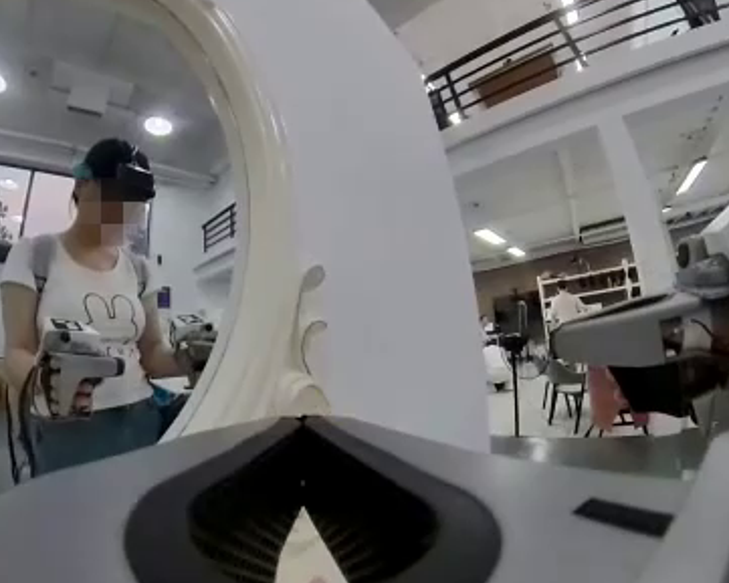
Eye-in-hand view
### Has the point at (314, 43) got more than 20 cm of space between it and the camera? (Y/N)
Y.

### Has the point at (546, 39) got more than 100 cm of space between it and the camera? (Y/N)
Y.

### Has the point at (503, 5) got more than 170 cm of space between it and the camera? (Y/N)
Y.

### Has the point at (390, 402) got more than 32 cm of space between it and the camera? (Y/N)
Y.

